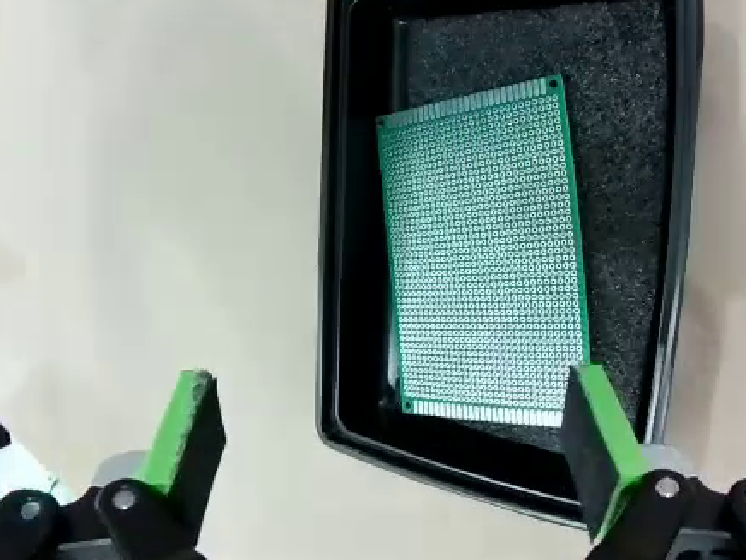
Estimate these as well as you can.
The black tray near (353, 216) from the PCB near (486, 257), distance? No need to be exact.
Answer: ~5 centimetres
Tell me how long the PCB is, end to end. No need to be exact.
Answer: ~12 centimetres
